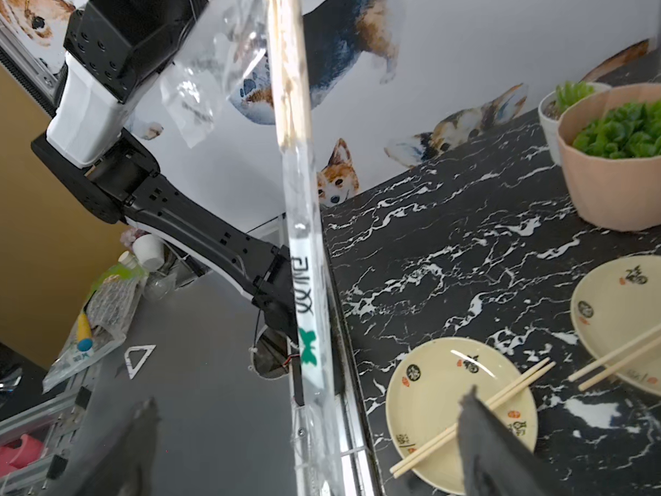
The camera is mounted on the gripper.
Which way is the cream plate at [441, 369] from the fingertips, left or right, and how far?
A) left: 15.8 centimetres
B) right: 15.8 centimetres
B

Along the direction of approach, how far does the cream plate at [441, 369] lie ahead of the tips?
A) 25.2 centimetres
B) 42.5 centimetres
A

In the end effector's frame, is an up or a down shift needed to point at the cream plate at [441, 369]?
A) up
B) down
B

